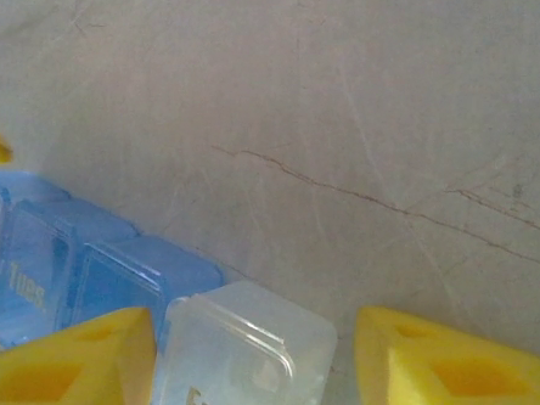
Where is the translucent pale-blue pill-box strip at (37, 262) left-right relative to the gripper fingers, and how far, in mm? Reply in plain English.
51 mm to the left or so.
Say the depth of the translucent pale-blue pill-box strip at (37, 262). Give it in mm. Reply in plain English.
Looks like 114 mm.
